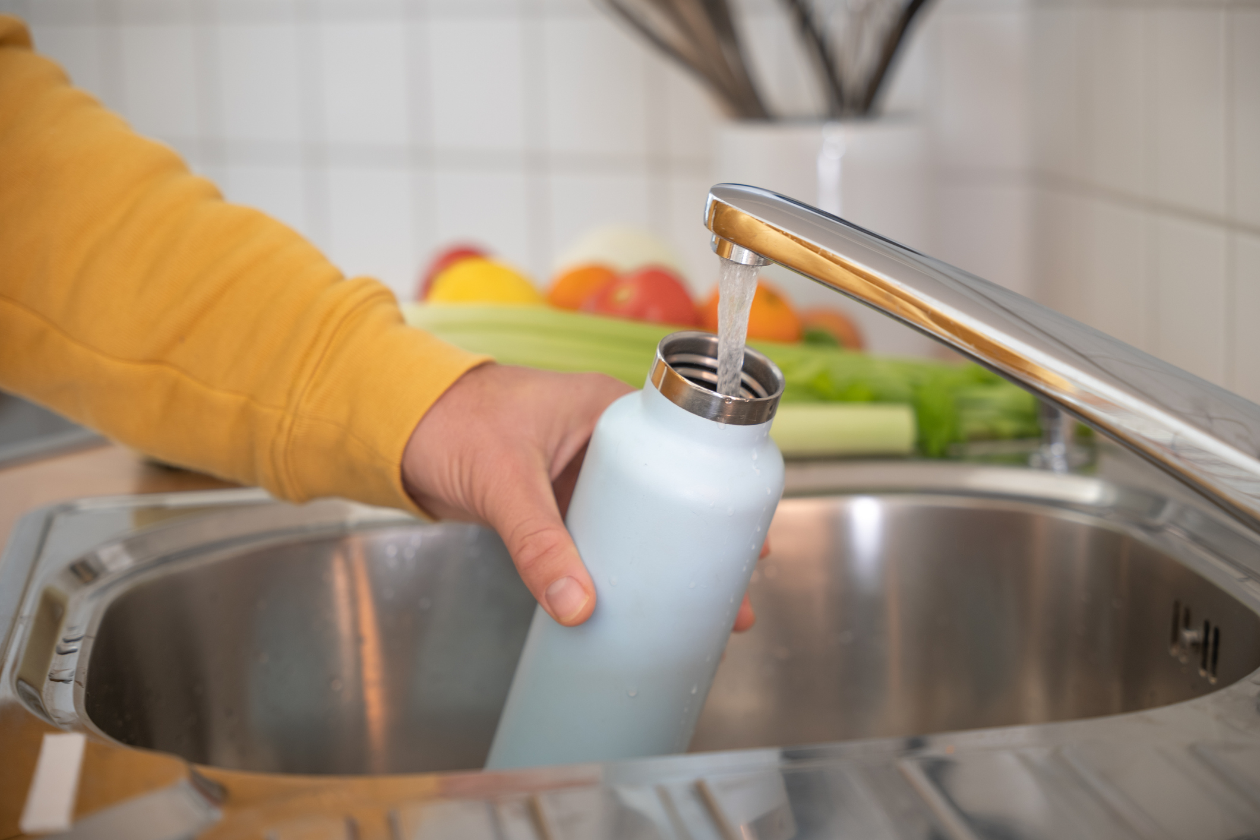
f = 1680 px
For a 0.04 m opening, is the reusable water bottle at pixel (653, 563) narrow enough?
No
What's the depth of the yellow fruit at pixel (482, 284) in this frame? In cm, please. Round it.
About 108 cm from the camera.
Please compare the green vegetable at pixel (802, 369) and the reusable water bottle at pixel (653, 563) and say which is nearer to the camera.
The reusable water bottle.
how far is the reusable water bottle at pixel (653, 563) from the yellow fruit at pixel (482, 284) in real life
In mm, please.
482 mm
